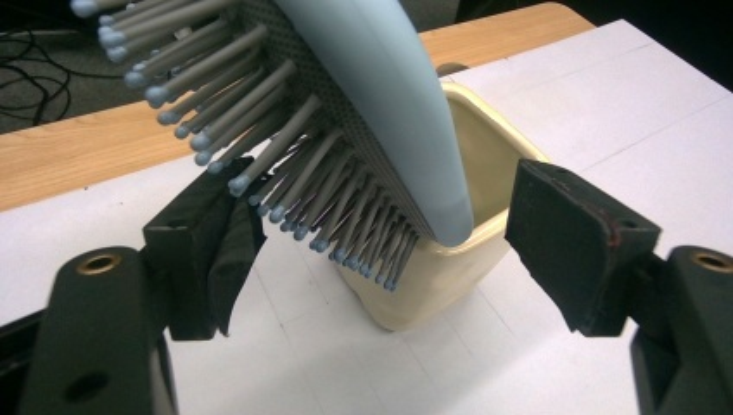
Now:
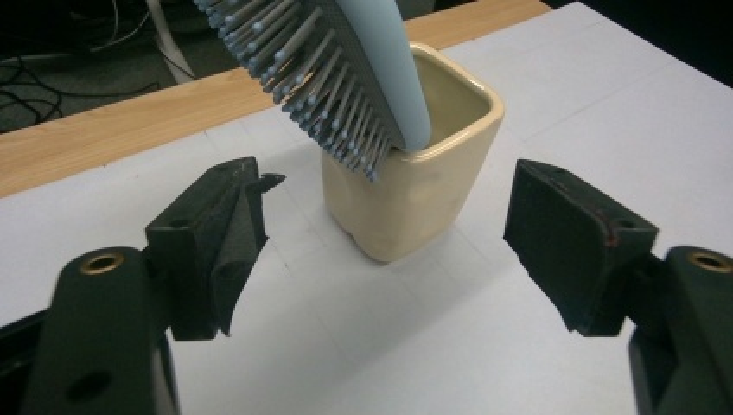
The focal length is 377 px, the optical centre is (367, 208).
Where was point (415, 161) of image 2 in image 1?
[446, 253]
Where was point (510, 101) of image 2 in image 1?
[546, 135]
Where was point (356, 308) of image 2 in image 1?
[359, 386]
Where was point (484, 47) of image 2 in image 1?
[518, 68]
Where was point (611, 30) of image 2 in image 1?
[659, 55]
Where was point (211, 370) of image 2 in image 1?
out of view
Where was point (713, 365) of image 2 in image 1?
on the gripper
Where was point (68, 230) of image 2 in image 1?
[36, 267]
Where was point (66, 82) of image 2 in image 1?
[76, 60]
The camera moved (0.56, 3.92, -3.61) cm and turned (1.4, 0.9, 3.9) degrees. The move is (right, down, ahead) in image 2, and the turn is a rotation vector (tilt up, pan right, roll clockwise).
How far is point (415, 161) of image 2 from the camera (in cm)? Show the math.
Match in image 1: (446, 253)
Lens distortion: small
Corrected for the turn = (446, 253) rotated by (-1.4, -0.9, -3.9) degrees = (443, 257)
Shift in y = 257 - 161 = 96 px
Pixels from centre = 257 - 208 = 49 px
Depth = (focal length × move down - pixels from centre × move ahead) / shift = (377 × 3.92 - 49 × (-3.61)) / 96 = (1477.84 - (-176.89)) / 96 = 1654.73 / 96 = 17.2 cm
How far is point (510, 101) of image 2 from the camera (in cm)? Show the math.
Match in image 1: (546, 135)
Lens distortion: small
Corrected for the turn = (546, 135) rotated by (-1.4, -0.9, -3.9) degrees = (533, 133)
Shift in y = 133 - 101 = 32 px
Pixels from centre = 133 - 208 = -75 px
Depth = (focal length × move down - pixels from centre × move ahead) / shift = (377 × 3.92 - (-75) × (-3.61)) / 32 = (1477.84 - 270.75) / 32 = 1207.09 / 32 = 37.7 cm
